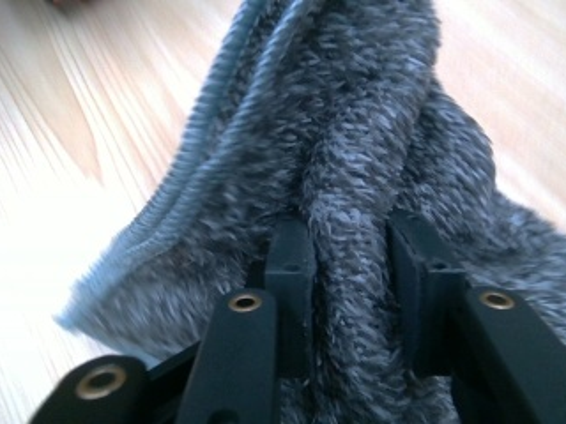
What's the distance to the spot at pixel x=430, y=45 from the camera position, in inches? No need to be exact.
4 inches

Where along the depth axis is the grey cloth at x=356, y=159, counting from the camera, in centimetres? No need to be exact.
9 centimetres

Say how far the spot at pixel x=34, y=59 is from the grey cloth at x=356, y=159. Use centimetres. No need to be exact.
15 centimetres

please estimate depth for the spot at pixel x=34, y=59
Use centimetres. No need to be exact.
17 centimetres

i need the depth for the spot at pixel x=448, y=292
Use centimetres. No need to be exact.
7 centimetres

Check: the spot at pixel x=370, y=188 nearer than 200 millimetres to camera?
yes

